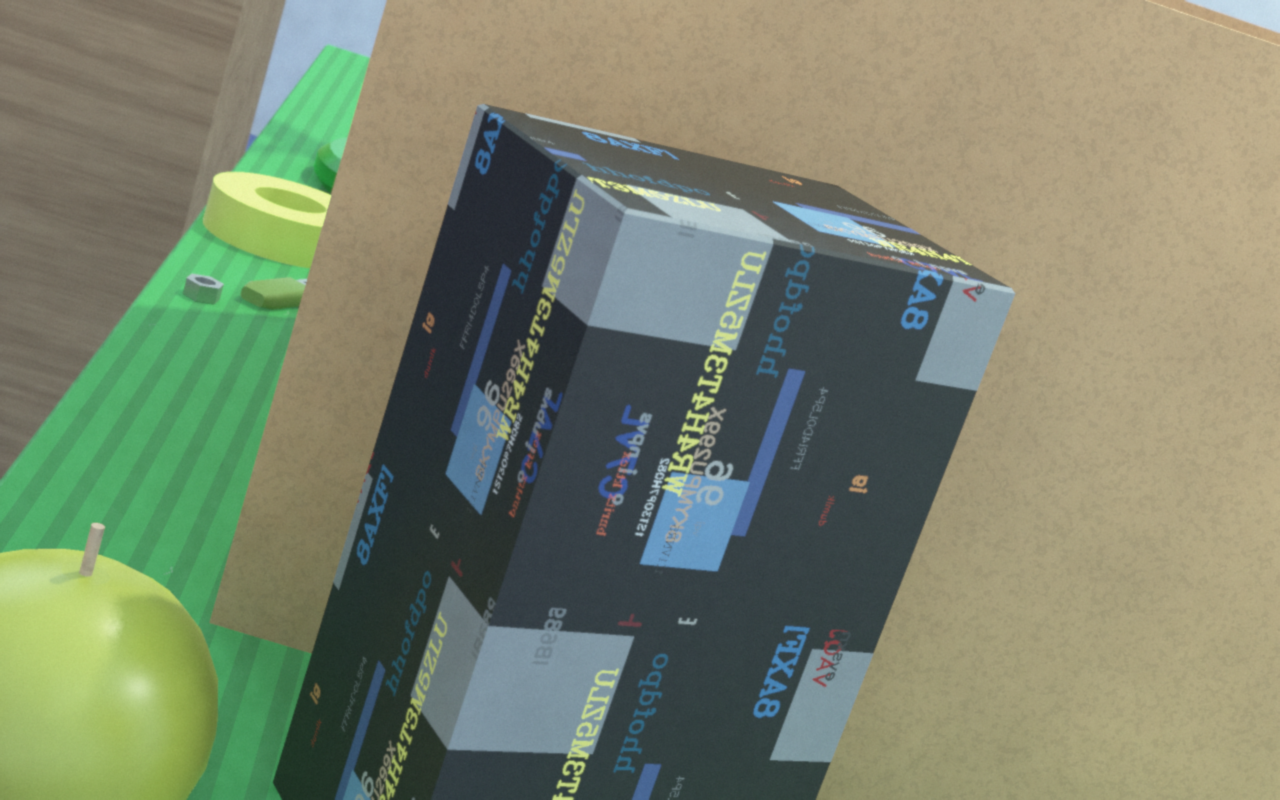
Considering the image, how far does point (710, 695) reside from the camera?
1.306 ft

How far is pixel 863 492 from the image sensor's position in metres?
0.394

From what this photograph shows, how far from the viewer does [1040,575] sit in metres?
0.499

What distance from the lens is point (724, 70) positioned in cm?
46.3

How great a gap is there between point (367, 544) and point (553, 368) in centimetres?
7.9

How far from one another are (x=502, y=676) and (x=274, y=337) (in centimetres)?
38.9

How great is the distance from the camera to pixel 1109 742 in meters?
0.512

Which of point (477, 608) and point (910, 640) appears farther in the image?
point (910, 640)

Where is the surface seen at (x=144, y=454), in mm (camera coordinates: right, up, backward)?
(-149, -16, -593)

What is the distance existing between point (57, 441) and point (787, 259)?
0.299 m

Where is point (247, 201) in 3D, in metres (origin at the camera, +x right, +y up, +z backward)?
(-0.166, 0.084, -0.833)

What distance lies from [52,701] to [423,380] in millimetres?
97

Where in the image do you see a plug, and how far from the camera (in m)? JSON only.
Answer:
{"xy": [274, 293], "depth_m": 0.764}

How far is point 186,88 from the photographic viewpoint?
1744mm

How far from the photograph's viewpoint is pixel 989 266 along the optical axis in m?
0.476

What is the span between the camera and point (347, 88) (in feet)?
4.092

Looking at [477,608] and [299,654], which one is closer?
[477,608]
